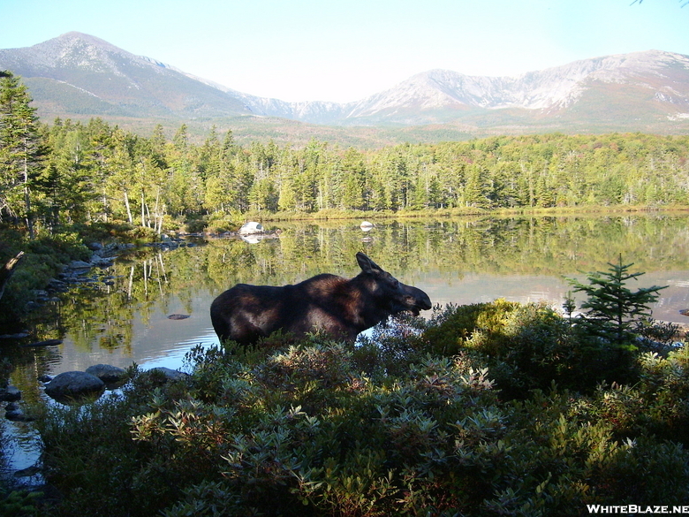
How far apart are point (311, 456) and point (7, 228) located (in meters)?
30.5

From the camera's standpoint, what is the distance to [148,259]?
99.1 ft

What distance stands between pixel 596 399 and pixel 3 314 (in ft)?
48.7

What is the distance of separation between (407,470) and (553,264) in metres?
22.2

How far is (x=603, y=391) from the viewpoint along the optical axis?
403 centimetres

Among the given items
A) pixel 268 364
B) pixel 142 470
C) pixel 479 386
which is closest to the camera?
pixel 142 470

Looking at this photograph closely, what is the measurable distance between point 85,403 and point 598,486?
18.3 feet

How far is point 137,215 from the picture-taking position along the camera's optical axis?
53346 millimetres

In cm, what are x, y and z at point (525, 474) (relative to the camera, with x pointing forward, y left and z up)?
(263, -99, -118)

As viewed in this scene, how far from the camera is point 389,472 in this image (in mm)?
2540

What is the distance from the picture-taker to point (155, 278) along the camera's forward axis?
22.1 m

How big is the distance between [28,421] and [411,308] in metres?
5.39

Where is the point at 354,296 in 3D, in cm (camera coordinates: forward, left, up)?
(670, -14, -53)

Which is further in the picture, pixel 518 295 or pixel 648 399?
pixel 518 295

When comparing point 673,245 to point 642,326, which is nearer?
point 642,326

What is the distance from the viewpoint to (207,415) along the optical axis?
3.20 m

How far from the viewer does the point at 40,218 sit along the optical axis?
99.7 feet

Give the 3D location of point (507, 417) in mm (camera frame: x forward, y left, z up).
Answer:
(3240, -1099, -1072)

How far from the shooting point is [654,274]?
19166mm

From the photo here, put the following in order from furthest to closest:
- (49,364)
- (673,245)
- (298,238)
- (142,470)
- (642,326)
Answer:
(298,238) → (673,245) → (49,364) → (642,326) → (142,470)

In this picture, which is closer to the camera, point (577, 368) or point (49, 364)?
point (577, 368)

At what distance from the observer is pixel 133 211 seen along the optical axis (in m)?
53.2

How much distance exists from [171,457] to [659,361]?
13.9ft
